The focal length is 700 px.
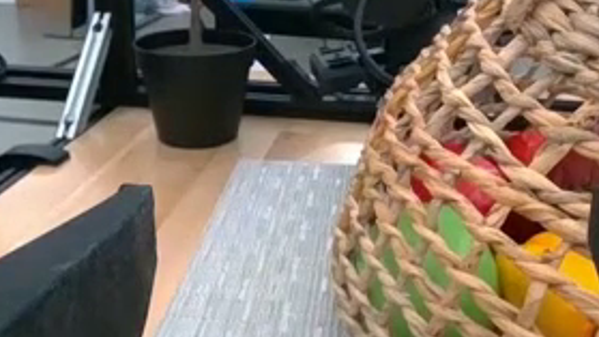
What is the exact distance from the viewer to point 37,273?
7.7 cm

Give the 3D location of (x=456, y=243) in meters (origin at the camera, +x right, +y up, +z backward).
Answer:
(0.063, -0.029, -0.281)

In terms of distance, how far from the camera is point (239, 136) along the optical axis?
713 millimetres

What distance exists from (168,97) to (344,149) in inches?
6.91

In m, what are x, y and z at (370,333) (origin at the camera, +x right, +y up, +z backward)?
(0.034, -0.079, -0.346)

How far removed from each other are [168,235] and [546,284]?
33.6 centimetres

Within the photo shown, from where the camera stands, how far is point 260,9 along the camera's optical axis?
111.1cm

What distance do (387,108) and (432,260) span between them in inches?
3.43

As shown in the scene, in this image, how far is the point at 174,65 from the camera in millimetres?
637

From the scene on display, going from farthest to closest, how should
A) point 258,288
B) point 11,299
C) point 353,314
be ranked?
point 258,288 > point 353,314 > point 11,299

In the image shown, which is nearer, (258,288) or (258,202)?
(258,288)

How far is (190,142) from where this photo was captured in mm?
677

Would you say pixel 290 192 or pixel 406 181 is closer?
pixel 406 181

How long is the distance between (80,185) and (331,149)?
0.23 m

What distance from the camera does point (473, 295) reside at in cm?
26.4

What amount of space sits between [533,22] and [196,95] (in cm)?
42.9

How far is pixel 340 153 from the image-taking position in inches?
26.62

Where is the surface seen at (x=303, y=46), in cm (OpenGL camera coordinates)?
(0.7, 19.4, -108.8)

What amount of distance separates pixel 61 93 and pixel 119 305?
0.76 m

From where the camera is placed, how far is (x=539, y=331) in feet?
0.84

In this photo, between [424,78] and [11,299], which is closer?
[11,299]

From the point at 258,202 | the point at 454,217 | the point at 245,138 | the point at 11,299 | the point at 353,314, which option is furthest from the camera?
the point at 245,138

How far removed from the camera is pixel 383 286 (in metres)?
0.32
